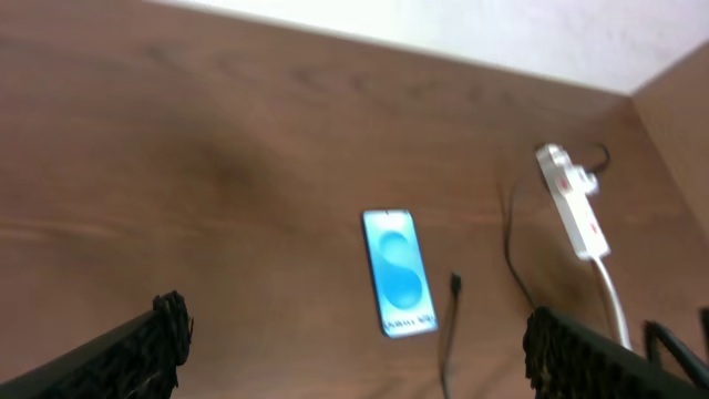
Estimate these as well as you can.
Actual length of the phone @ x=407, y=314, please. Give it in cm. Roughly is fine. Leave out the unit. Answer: 16
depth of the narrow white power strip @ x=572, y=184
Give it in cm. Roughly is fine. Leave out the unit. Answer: 59
